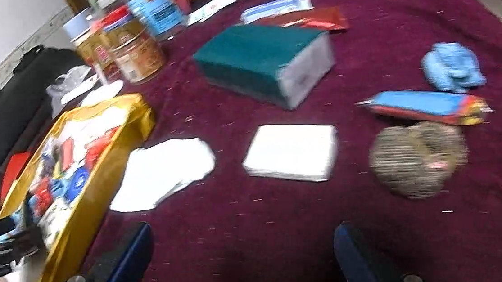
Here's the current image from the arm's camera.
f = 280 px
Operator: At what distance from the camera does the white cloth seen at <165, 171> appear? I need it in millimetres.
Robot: 260 mm
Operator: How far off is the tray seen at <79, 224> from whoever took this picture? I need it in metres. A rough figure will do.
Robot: 0.24 m
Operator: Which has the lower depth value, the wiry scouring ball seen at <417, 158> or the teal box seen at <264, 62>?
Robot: the wiry scouring ball
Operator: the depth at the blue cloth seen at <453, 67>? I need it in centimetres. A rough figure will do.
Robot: 20 cm
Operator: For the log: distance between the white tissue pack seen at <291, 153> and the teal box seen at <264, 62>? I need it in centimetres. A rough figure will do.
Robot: 10 cm
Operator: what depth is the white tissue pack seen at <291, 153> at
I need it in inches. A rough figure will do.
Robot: 9 in
